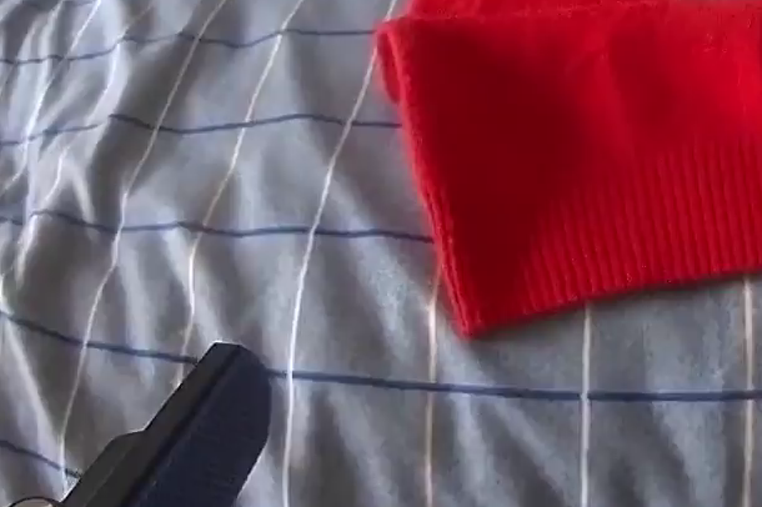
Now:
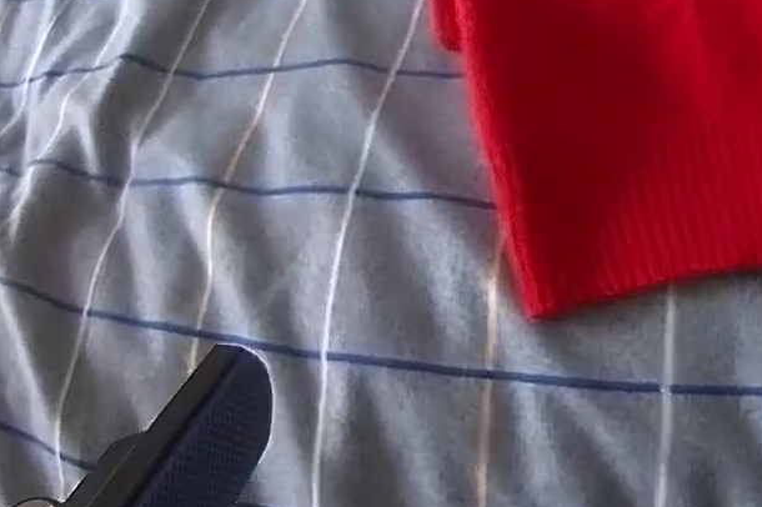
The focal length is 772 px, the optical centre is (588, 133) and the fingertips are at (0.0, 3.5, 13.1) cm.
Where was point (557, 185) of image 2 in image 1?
[486, 219]
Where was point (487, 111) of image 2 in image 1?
[423, 157]
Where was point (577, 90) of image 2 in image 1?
[504, 135]
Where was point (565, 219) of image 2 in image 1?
[493, 248]
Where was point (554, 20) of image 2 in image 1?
[484, 74]
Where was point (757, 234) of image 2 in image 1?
[667, 255]
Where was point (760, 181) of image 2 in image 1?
[668, 209]
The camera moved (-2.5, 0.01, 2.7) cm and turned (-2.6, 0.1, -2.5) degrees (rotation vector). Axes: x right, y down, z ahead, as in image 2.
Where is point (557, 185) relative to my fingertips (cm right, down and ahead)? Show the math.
Match in image 1: (486, 219)
Lens distortion: small
Without the rotation = (486, 219) rotated by (2.6, -0.1, 2.5) degrees = (482, 179)
Parallax in x = 482 - 557 = -75 px
Pixels from centre = 482 - 588 = -106 px
Depth = (focal length × move right - pixels from centre × move ahead) / parallax = (772 × (-2.5) - (-106) × 2.7) / (-75) = (-1930 - (-286.2)) / (-75) = -1643.8 / (-75) = 21.9 cm
Right of the camera = (x - centre x) × depth / focal length = (557 - 588) × 21.9 / 772 = -0.9 cm
Down from the camera = (y - centre y) × depth / focal length = (185 - 133) × 21.9 / 772 = 1.5 cm
Offset = (right, down, depth) - fingertips = (-0.9, 1.5, 21.9) - (0.0, 3.5, 13.1) = (-0.9, -2.0, 8.8) cm
Between the fingers? no
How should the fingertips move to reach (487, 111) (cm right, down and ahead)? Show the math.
Match in image 1: (423, 157)
Lens distortion: small
Without the rotation = (423, 157) rotated by (2.6, -0.1, 2.5) degrees = (421, 115)
Parallax in x = 421 - 487 = -66 px
Pixels from centre = 421 - 588 = -167 px
Depth = (focal length × move right - pixels from centre × move ahead) / parallax = (772 × (-2.5) - (-167) × 2.7) / (-66) = (-1930 - (-450.9)) / (-66) = -1479.1 / (-66) = 22.4 cm
Right of the camera = (x - centre x) × depth / focal length = (487 - 588) × 22.4 / 772 = -2.9 cm
Down from the camera = (y - centre y) × depth / focal length = (111 - 133) × 22.4 / 772 = -0.6 cm
Offset = (right, down, depth) - fingertips = (-2.9, -0.6, 22.4) - (0.0, 3.5, 13.1) = (-2.9, -4.1, 9.3) cm
Between the fingers? no
